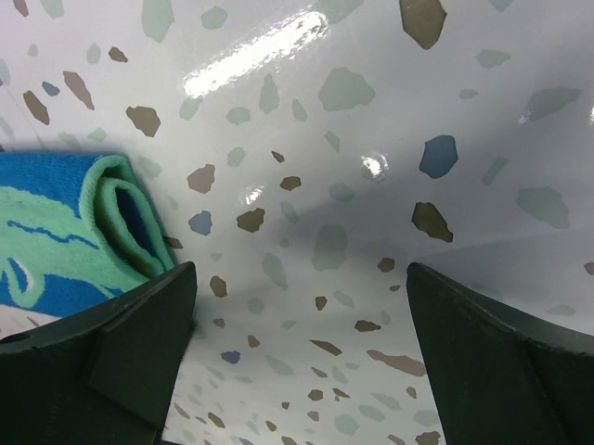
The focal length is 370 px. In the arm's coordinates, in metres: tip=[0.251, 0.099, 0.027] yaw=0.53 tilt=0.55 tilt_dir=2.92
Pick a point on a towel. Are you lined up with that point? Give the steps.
Towel: at (81, 236)
Where the gripper would land: (320, 247)
Offset right in the image ≈ -0.147 m
Offset up in the image ≈ -0.021 m (as if seen from straight overhead; perspective puts the point's pixel above the landing spot)
Image right, in the arm's axes = (cos(yaw), sin(yaw)) = (cos(0.53), sin(0.53)) = (0.863, 0.506)
Image up, in the arm's axes = (-sin(yaw), cos(yaw)) = (-0.506, 0.863)
Move = offset right · image right + offset up · image up = -0.147 · (0.863, 0.506) + (-0.021) · (-0.506, 0.863) = (-0.116, -0.093) m
Target = tip + move = (0.251, 0.099) + (-0.116, -0.093) = (0.135, 0.006) m
Distance to move = √((-0.116)² + (-0.093)²) = 0.149 m
Lined up (within 0.02 m)? 0.149 ≥ 0.02, so no
